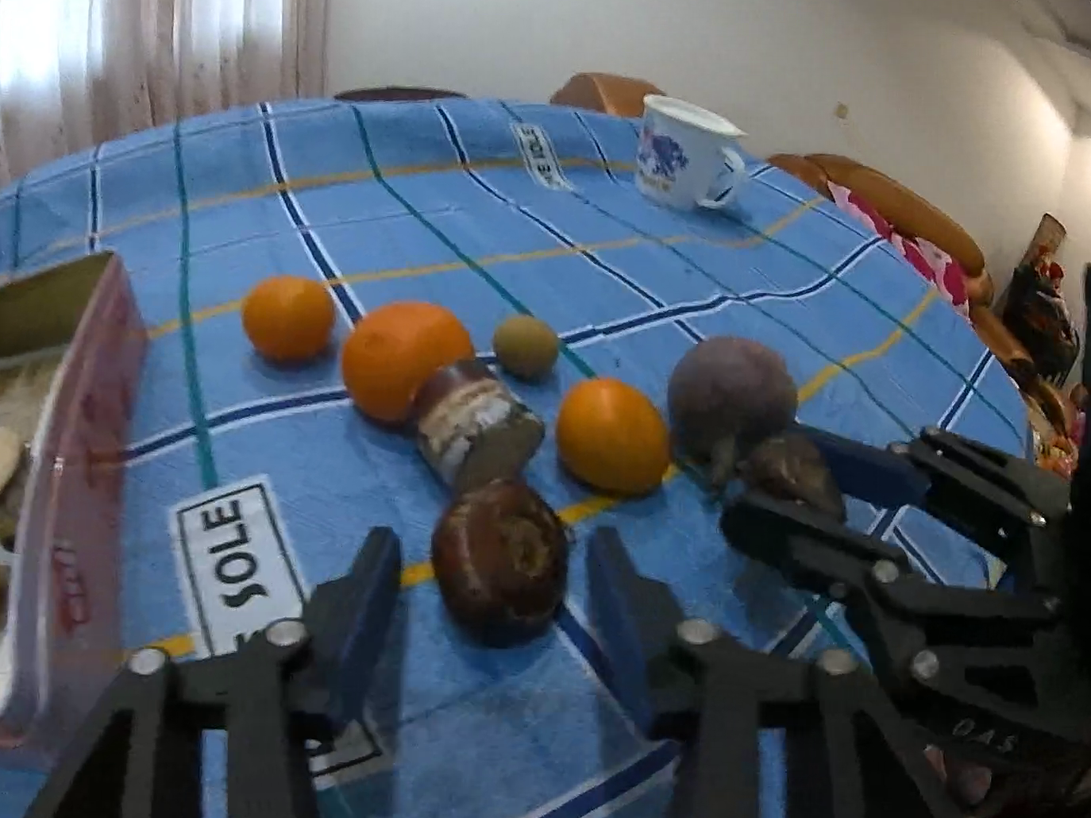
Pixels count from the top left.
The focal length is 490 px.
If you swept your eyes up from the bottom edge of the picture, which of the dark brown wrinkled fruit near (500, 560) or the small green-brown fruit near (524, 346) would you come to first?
the dark brown wrinkled fruit

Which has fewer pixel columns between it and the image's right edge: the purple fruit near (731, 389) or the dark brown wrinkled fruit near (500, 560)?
the purple fruit

